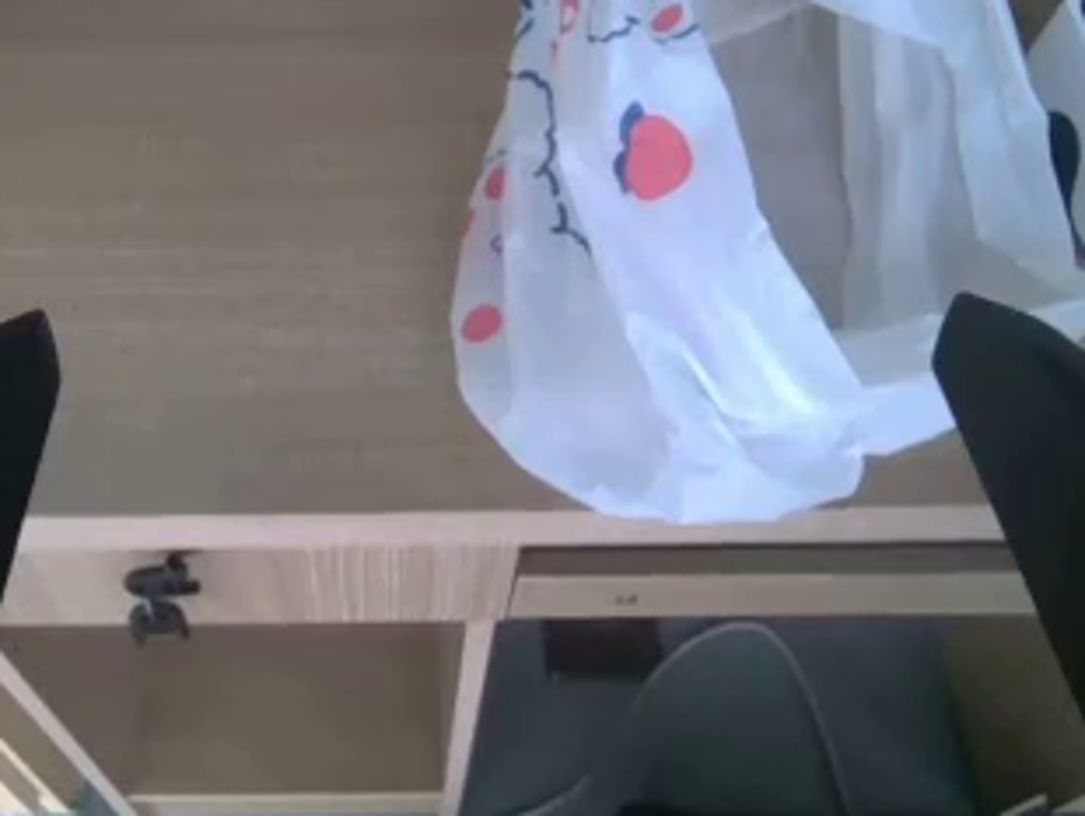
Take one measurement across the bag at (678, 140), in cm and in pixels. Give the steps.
Actual size ≈ 24.0 cm
Opposite edges: (469, 216), (1012, 20)
Size in pixels = sqrt((1012 - 469)^2 + (216 - 20)^2) = 577 px
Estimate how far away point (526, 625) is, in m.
1.182
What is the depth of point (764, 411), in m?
0.373
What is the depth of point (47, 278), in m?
0.511
